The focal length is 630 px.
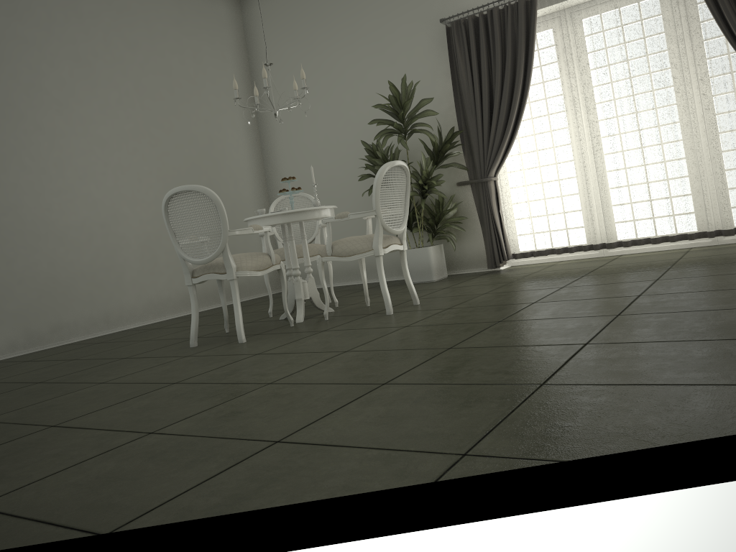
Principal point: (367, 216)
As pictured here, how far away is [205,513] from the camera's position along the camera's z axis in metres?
1.45

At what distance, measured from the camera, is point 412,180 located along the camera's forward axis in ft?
23.3

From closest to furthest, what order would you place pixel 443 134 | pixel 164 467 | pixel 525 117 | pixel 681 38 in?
pixel 164 467
pixel 681 38
pixel 525 117
pixel 443 134

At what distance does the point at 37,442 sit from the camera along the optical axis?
7.64 feet

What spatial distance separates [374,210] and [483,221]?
2.40 m

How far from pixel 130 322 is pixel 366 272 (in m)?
2.66

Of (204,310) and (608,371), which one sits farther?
(204,310)

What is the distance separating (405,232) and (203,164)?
3541mm

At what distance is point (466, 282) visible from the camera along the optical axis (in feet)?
19.2

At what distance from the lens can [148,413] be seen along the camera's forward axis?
2516 millimetres

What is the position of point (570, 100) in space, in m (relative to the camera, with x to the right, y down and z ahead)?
(1.94, -1.11, 6.09)

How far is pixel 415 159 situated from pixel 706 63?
2.96 metres

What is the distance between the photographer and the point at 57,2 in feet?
20.1

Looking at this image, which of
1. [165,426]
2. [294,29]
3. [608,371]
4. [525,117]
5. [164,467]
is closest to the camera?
[164,467]

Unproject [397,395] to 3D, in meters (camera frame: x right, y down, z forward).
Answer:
(0.10, 0.63, 2.22)

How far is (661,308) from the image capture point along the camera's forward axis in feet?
10.1

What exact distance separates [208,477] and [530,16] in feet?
18.1

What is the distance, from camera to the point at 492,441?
163cm

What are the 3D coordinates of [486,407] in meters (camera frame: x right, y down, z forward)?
(0.36, 0.58, 1.93)

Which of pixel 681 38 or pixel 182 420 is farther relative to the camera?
pixel 681 38

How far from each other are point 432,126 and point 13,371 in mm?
4543

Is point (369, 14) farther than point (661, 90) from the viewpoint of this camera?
Yes

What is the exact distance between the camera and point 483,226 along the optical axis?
650cm
